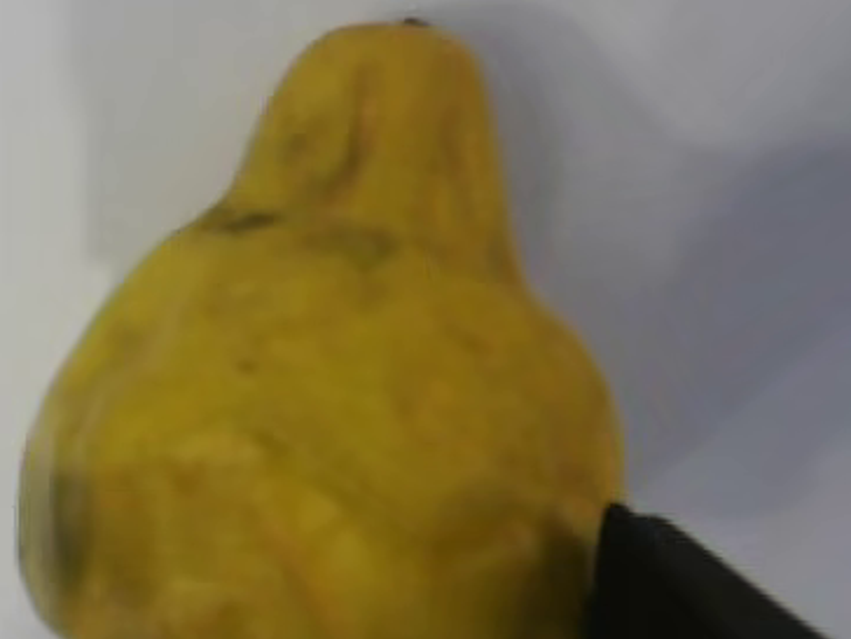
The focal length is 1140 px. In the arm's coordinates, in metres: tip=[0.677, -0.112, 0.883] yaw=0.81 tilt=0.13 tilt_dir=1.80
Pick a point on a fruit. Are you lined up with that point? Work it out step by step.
Fruit: at (321, 443)
Going straight down, the gripper lands at: (267, 593)
Error right in the image ≈ 0.005 m
Error up in the image ≈ 0.021 m
Image right, in the arm's axes = (cos(yaw), sin(yaw)) = (cos(0.81), sin(0.81)) = (0.689, 0.724)
Image up, in the arm's axes = (-sin(yaw), cos(yaw)) = (-0.724, 0.689)
Move = error right * image right + error up * image up = 0.005 * (0.689, 0.724) + 0.021 * (-0.724, 0.689) = (-0.012, 0.018) m
Goal = tip + move = (0.677, -0.112) + (-0.012, 0.018) = (0.665, -0.094) m
Distance to move = sqrt((-0.012)^2 + 0.018^2) = 0.022 m
Lined up (within 0.02 m)? 0.022 >= 0.02, so no
